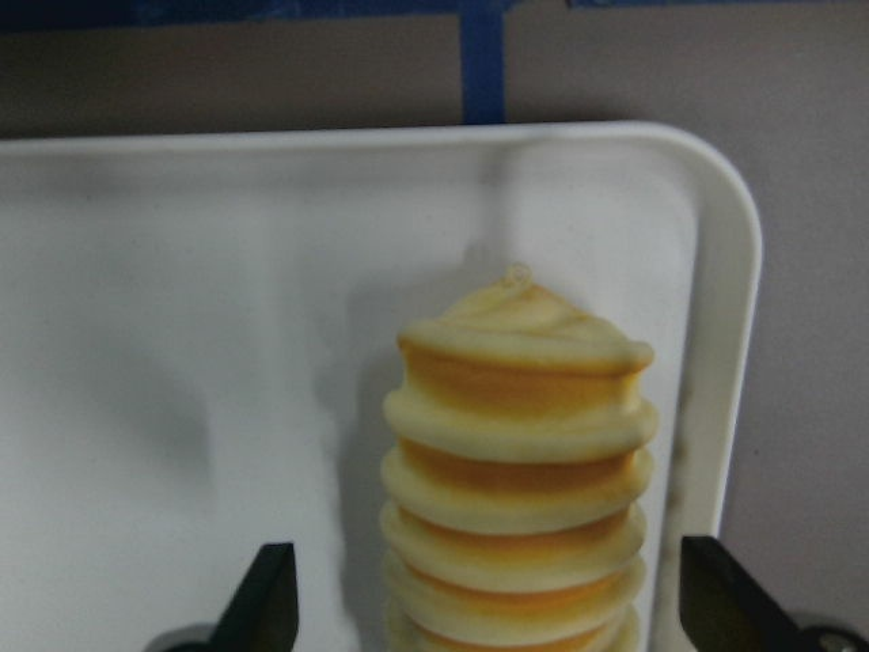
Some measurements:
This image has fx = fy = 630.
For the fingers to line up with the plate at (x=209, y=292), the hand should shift 2.7in left.
